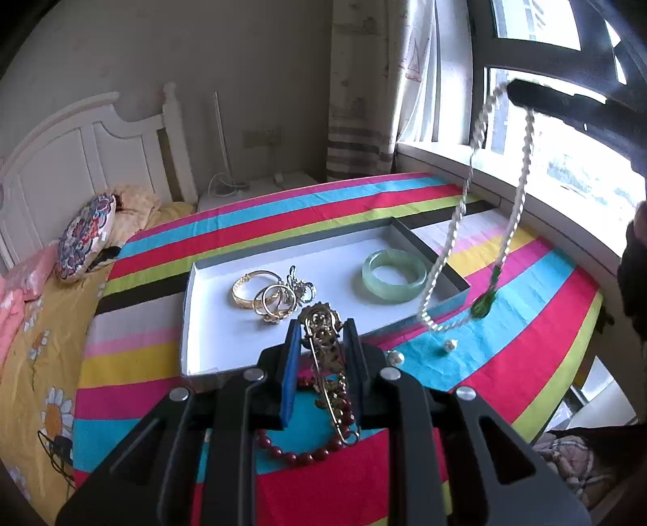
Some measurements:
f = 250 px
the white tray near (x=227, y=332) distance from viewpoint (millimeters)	241
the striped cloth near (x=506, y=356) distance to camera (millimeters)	193
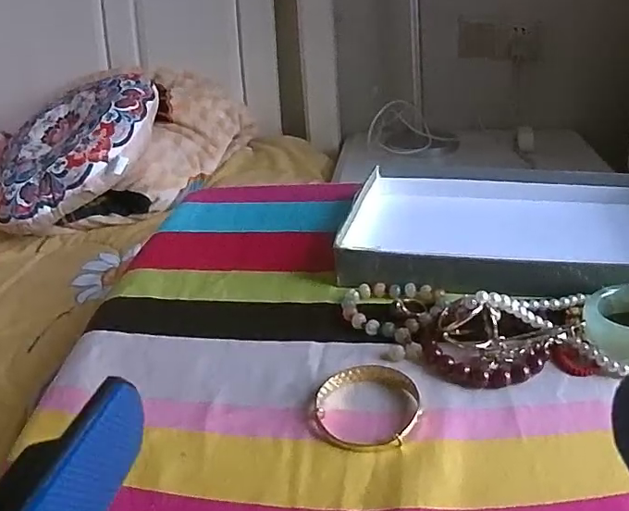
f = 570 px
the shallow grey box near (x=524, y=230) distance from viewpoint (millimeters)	471
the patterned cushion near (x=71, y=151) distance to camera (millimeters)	866
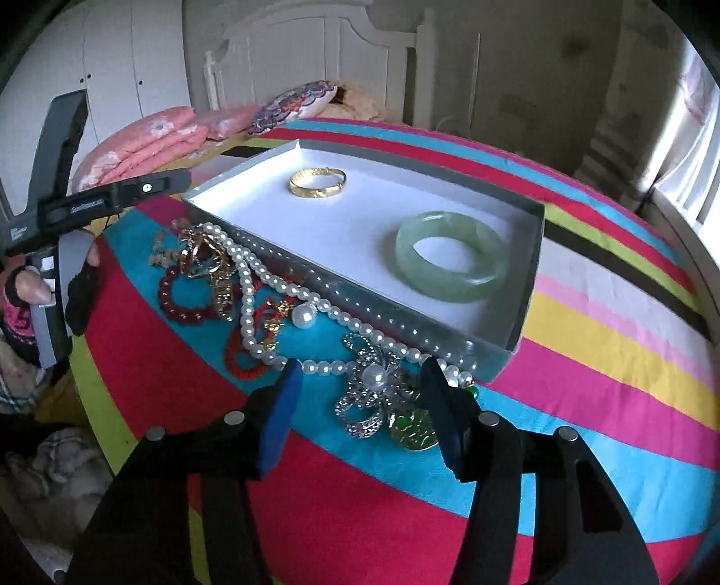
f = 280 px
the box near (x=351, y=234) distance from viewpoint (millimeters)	209
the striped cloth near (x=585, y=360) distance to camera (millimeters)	133
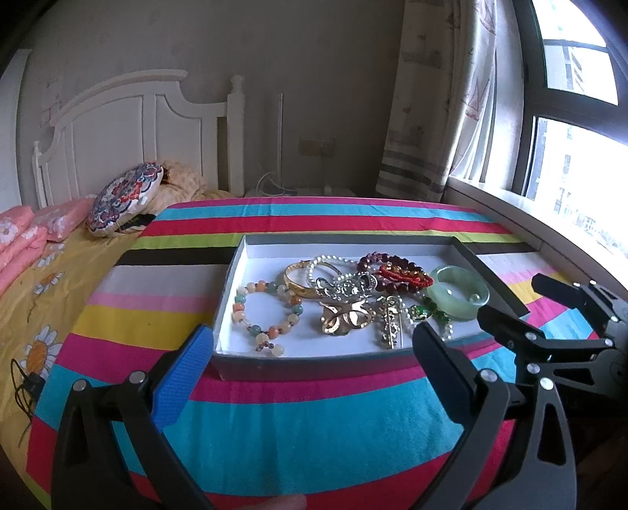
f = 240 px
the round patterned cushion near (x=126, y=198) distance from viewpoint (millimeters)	607
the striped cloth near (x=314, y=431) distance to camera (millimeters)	122
